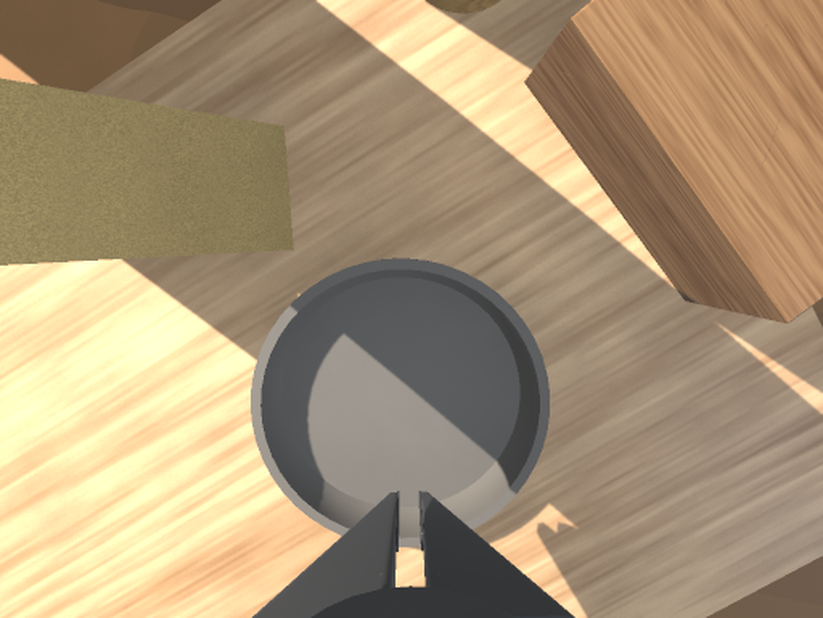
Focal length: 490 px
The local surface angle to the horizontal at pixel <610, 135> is 90 degrees.
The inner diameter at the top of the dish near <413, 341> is 12 centimeters.
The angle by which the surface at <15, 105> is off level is 49 degrees.
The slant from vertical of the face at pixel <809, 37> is 90 degrees.
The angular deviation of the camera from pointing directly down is 8 degrees.
